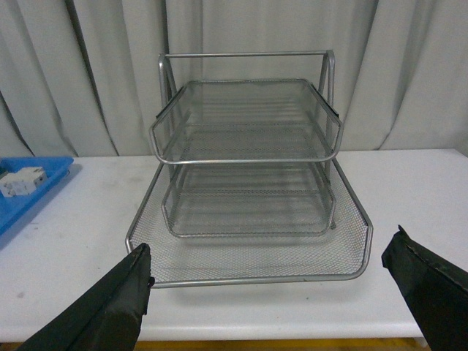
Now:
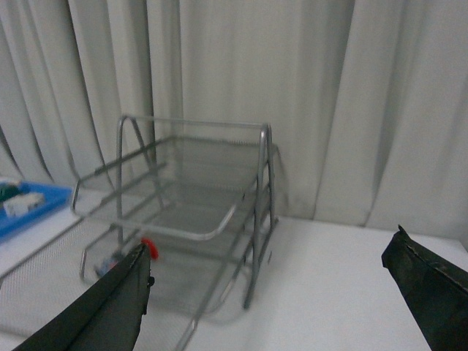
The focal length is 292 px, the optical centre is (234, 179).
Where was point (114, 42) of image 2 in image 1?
out of view
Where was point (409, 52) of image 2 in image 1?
out of view
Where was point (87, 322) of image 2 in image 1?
on the gripper
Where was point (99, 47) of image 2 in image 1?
out of view
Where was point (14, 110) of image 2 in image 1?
out of view
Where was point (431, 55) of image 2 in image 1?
out of view
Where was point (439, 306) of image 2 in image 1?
on the gripper
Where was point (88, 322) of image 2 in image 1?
on the gripper
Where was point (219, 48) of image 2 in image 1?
out of view
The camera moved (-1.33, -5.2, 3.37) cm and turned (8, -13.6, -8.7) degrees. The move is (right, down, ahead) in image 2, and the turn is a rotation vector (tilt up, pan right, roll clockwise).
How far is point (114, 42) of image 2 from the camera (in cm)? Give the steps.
In image 1: out of view, so can't triangulate
Depth by eye ~ 62.4 cm
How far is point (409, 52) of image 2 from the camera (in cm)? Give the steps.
In image 1: out of view, so can't triangulate
Depth by eye ~ 50.7 cm
